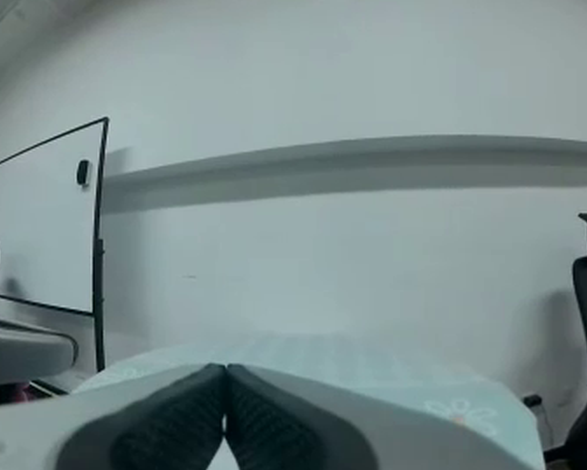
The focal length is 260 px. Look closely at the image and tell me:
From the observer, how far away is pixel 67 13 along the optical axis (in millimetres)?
1295

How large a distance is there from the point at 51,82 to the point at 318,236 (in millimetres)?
2201

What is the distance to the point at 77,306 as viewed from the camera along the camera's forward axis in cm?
87.5

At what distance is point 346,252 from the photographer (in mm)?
1124

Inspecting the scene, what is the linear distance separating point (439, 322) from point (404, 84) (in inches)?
38.24

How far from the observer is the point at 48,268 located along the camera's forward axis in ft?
2.980

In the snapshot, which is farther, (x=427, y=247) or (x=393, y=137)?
(x=427, y=247)

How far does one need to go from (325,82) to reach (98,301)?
133.6 cm

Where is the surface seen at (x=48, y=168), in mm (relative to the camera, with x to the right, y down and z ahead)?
(-1251, -357, 967)

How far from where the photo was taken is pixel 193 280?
1.164 metres

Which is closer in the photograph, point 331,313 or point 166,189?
point 331,313

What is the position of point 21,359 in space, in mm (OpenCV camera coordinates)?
(-149, 74, 91)

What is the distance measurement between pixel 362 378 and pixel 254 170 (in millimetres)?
937

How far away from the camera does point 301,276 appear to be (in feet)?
3.701

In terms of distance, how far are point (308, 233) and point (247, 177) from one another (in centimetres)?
38.2

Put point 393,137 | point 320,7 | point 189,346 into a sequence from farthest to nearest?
point 320,7, point 393,137, point 189,346

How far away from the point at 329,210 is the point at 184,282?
2.448ft

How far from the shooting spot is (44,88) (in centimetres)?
127.5

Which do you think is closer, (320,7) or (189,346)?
(189,346)

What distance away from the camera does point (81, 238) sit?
2.969ft

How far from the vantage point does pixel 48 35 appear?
4.531 feet

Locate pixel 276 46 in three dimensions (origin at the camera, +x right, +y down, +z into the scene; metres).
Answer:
(-0.039, -0.881, 1.087)

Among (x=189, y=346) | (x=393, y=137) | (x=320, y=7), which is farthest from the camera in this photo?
(x=320, y=7)
